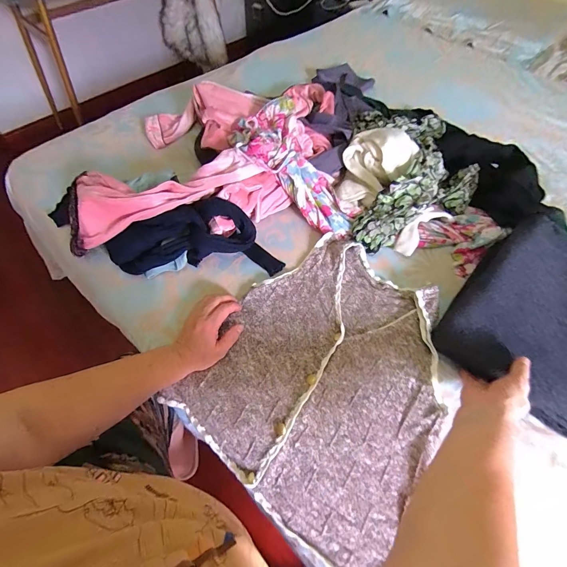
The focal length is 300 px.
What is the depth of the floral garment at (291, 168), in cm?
67.6
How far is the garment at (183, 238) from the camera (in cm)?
59.4
